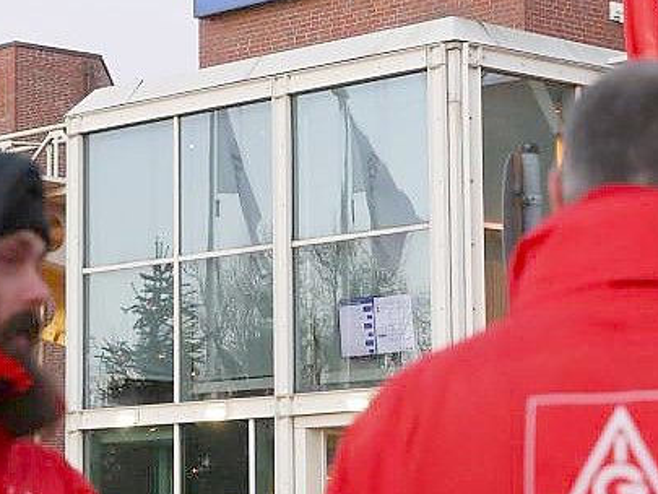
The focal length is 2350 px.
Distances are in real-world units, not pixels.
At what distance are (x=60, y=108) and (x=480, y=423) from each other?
140 feet

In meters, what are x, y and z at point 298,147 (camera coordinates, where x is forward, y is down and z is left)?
(24.29, -1.03, 0.32)

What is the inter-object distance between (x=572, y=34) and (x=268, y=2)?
14.4 ft

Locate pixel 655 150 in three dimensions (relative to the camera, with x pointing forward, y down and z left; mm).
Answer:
(2921, -120, -406)

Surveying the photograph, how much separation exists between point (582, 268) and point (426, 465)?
0.31 metres

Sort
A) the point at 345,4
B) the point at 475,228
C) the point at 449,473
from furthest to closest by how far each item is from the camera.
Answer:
the point at 345,4 → the point at 475,228 → the point at 449,473

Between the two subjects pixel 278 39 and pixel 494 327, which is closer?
pixel 494 327

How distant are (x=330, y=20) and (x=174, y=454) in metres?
6.24

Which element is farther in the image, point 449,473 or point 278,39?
point 278,39

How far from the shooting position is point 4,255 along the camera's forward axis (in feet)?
11.9

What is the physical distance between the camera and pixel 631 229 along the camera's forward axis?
9.52 feet

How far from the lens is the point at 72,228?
26888mm

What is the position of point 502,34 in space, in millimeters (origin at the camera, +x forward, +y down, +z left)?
(23201, -2094, -1717)

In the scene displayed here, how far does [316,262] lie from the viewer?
24.1 metres

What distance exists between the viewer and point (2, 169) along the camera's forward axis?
142 inches

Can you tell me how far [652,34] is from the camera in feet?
45.4

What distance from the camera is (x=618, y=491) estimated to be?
282cm

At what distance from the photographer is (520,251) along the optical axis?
121 inches

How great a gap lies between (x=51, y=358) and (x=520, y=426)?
3828cm

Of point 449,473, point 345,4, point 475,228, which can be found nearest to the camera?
point 449,473

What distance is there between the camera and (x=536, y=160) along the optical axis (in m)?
10.4

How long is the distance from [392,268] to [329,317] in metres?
1.08

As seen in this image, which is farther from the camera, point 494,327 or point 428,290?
point 428,290
